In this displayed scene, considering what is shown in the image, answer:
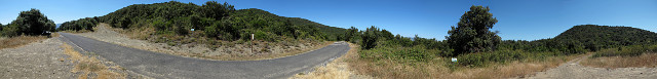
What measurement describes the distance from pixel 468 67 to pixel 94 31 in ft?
139

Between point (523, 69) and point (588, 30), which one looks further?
point (588, 30)

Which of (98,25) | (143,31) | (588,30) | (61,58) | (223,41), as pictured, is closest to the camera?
(61,58)

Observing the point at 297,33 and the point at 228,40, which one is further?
the point at 297,33

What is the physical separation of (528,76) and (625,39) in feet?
209

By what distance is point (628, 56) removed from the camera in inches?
387

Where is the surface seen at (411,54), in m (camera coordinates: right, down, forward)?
(4.11, 0.77, 10.66)

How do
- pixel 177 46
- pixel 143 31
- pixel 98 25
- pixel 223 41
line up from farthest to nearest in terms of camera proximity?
pixel 98 25 → pixel 143 31 → pixel 223 41 → pixel 177 46

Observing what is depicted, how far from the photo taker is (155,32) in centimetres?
2277

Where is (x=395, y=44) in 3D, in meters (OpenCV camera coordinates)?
(5.20, 0.40, 16.59)

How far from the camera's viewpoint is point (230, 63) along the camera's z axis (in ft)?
35.8

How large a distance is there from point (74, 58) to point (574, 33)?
323ft

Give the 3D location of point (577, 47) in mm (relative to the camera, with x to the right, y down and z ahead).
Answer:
(34305, 1132, 29547)

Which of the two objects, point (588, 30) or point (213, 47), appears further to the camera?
point (588, 30)

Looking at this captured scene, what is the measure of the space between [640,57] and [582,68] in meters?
2.80

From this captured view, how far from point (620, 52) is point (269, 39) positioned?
27.2 meters

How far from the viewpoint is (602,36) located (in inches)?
2048

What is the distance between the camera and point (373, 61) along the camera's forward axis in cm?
1012

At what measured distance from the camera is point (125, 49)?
12.5 m

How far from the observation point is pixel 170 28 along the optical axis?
932 inches

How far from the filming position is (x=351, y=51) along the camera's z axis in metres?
20.5

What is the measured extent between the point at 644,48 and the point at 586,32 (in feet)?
236

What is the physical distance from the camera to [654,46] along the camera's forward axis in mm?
11609
